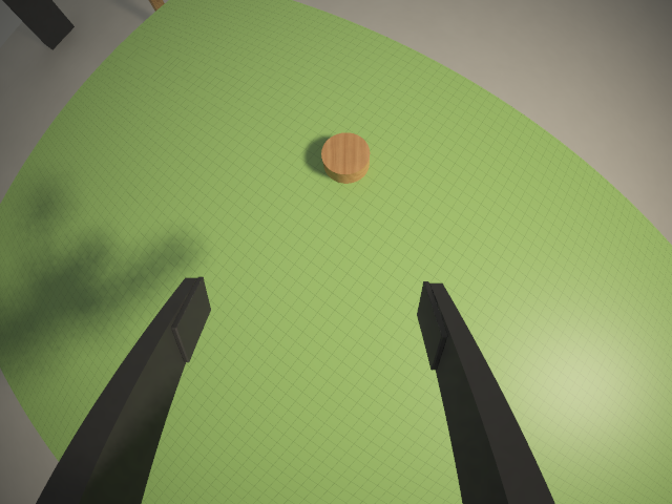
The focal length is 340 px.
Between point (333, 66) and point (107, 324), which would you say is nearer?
point (107, 324)

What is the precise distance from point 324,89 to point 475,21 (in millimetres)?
1689

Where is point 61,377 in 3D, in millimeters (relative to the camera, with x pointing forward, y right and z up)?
(311, -339, -155)

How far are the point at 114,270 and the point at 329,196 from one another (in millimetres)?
254

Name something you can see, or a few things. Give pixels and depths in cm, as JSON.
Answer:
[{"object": "cylinder", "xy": [345, 158], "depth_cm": 31.8}]

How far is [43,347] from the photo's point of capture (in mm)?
321

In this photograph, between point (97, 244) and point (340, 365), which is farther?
point (97, 244)

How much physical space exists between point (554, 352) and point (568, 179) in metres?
0.19

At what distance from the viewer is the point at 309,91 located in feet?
1.19

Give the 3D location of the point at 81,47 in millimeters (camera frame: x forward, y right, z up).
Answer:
(1684, -1825, 1464)

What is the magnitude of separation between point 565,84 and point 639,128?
1.691 ft

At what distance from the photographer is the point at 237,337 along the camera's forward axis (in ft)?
1.02

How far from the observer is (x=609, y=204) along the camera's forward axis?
1.020 ft

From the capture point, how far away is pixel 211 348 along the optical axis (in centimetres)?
30.9

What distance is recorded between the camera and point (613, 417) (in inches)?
10.23

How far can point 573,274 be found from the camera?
11.75 inches

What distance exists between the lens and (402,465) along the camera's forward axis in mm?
273
